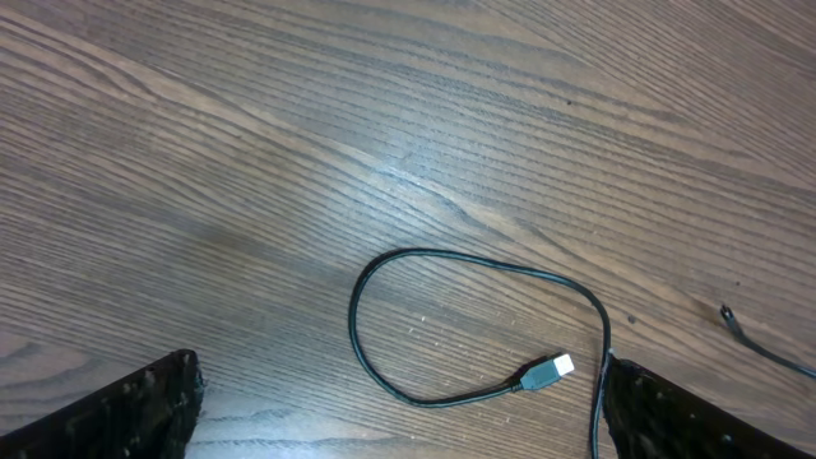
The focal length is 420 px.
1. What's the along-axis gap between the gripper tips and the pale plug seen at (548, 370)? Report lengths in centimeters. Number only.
14.8
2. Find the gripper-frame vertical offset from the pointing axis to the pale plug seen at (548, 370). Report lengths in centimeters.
14.5 down
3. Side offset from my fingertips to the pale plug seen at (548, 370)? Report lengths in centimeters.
9.9 right
